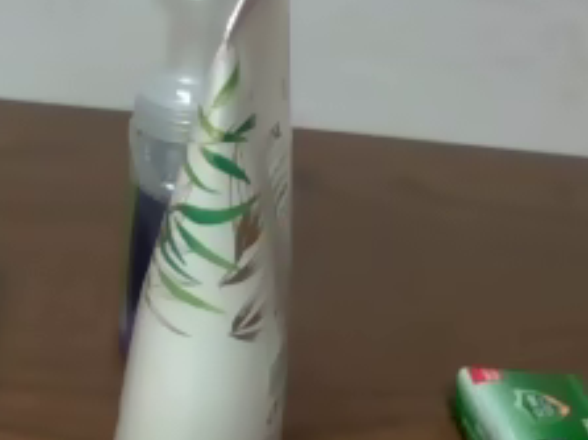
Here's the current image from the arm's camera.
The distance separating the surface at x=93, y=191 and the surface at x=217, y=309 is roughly 0.326 m.
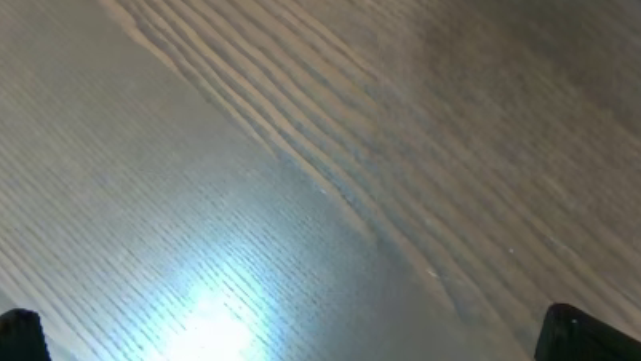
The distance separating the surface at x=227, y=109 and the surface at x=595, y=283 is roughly 0.238 m.
